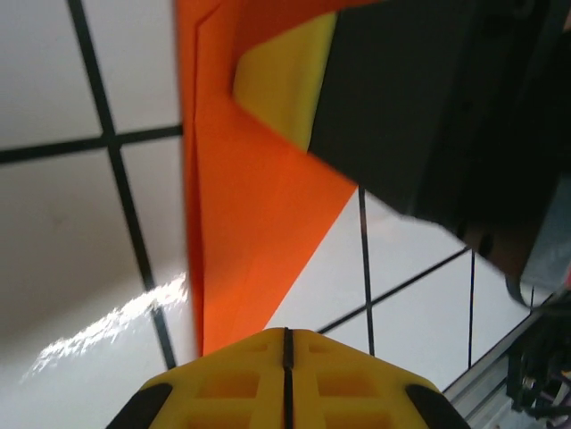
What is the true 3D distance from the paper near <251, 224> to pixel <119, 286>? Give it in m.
0.050 metres
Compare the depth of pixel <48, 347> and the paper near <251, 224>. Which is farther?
the paper near <251, 224>
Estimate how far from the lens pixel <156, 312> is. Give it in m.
0.120 metres
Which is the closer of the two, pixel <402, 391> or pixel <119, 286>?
pixel <402, 391>
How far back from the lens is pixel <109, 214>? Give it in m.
0.106 metres
